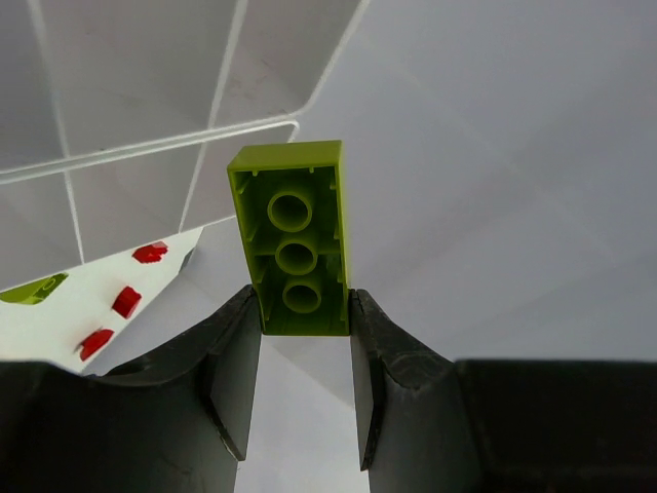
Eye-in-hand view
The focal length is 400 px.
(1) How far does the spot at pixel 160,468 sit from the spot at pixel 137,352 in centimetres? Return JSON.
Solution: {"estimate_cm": 101.3}
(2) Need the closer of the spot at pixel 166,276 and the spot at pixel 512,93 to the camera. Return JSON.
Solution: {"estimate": "spot at pixel 512,93"}
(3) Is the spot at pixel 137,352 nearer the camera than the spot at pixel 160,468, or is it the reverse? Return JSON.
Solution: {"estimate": "spot at pixel 160,468"}
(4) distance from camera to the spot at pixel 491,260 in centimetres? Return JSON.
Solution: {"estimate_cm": 58.1}
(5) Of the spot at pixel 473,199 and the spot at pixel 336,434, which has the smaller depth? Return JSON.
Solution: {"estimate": "spot at pixel 473,199"}
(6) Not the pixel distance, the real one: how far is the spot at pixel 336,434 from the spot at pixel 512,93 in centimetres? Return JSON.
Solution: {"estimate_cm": 95.6}
